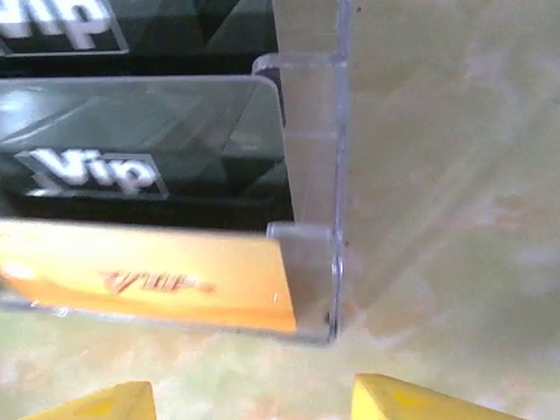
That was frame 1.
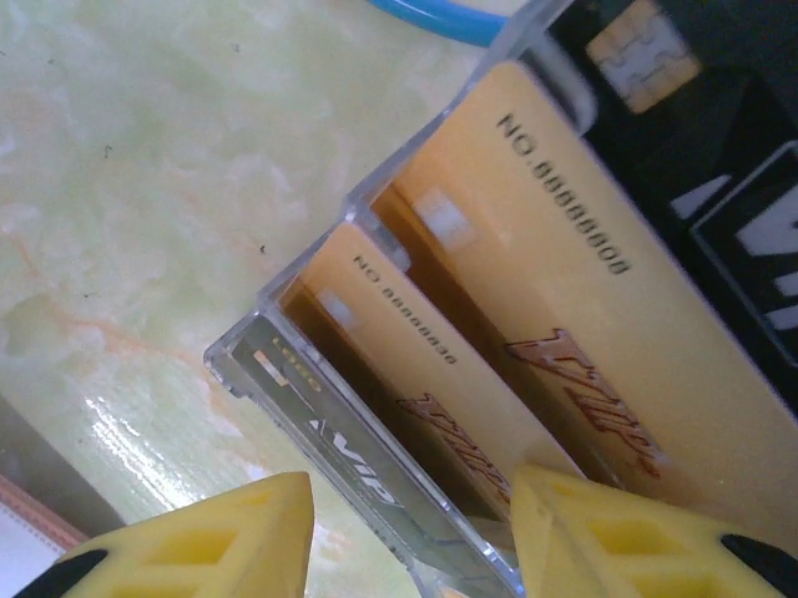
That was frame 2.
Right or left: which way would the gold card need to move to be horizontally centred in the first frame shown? right
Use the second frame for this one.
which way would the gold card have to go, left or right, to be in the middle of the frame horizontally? left
